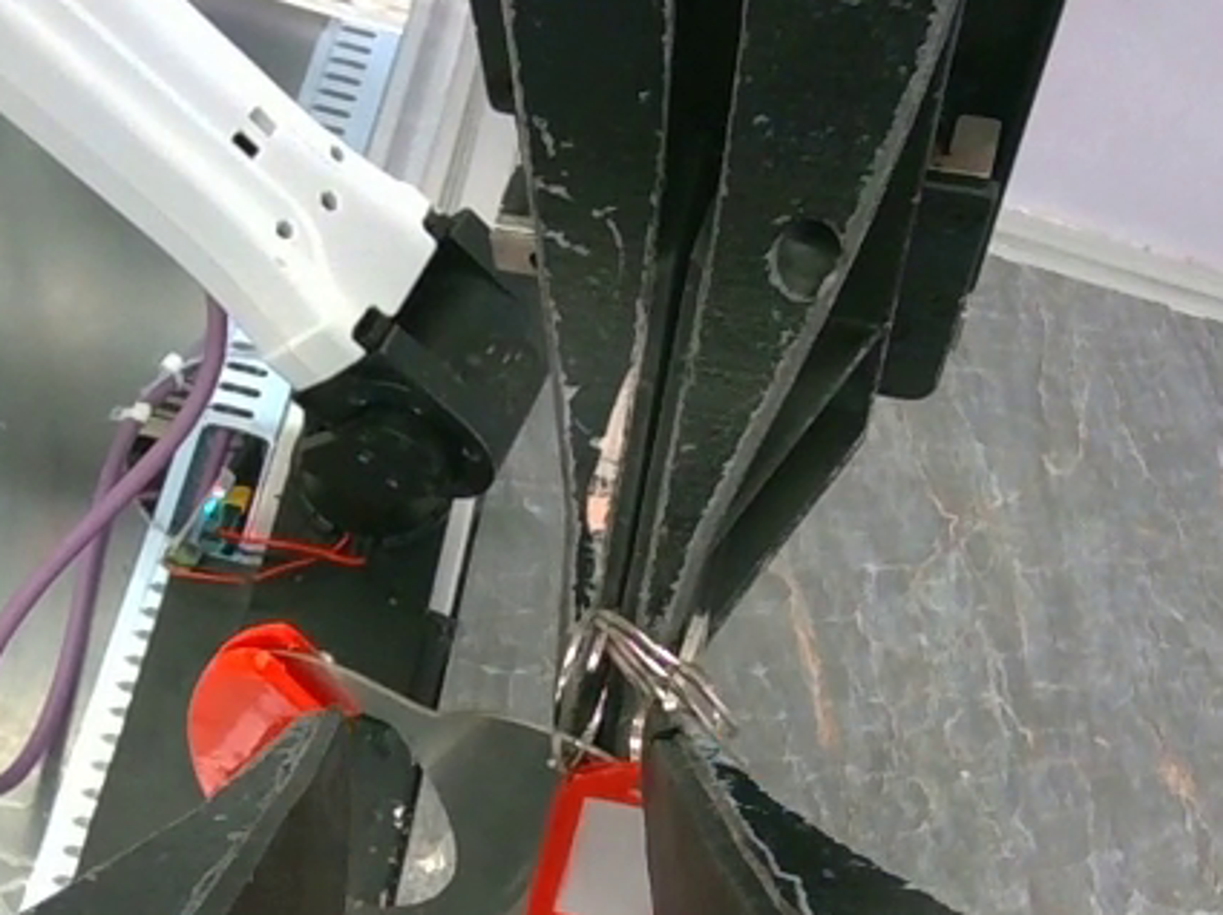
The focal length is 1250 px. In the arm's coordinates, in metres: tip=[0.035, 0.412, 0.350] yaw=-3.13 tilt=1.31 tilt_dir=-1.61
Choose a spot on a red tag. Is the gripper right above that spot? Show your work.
Red tag: at (588, 913)
Spot straight below the gripper: (448, 808)
Gap right in the image ≈ 0.018 m
Gap up in the image ≈ -0.016 m
Image right, in the arm's axes = (cos(yaw), sin(yaw)) = (cos(-3.13), sin(-3.13)) = (-1.000, -0.012)
Image up, in the arm's axes = (-sin(yaw), cos(yaw)) = (0.012, -1.000)
Move = gap right × image right + gap up × image up = 0.018 × (-1.000, -0.012) + (-0.016) × (0.012, -1.000) = (-0.018, 0.016) m
Goal = tip + move = (0.035, 0.412) + (-0.018, 0.016) = (0.017, 0.428) m
Length of the move = √((-0.018)² + 0.016²) = 0.024 m
Lined up (within 0.02 m)? 0.024 ≥ 0.02, so no
